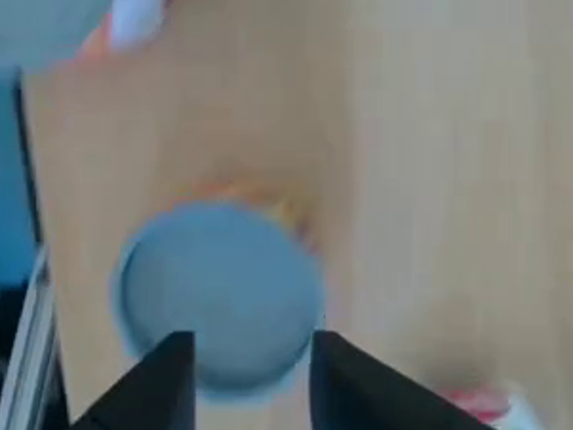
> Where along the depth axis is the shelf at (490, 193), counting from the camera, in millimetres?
around 199 millimetres
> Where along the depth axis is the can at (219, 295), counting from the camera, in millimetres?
around 186 millimetres
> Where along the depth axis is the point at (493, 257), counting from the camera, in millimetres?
around 204 millimetres
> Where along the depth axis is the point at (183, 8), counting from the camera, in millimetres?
around 190 millimetres
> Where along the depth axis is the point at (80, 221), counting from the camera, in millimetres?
around 209 millimetres
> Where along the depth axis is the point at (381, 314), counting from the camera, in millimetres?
around 211 millimetres
